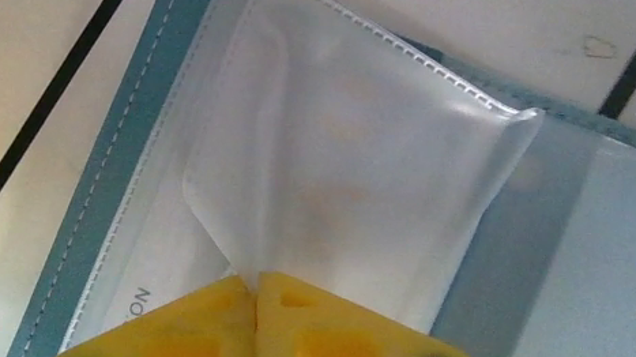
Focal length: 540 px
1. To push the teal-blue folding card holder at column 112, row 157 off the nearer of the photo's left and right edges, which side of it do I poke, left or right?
Right.
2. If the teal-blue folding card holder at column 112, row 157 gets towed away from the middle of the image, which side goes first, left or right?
Left.
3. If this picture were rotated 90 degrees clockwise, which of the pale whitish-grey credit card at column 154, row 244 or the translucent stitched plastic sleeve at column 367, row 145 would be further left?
The pale whitish-grey credit card.
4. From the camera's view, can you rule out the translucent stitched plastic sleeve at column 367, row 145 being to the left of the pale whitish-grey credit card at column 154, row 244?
Yes.
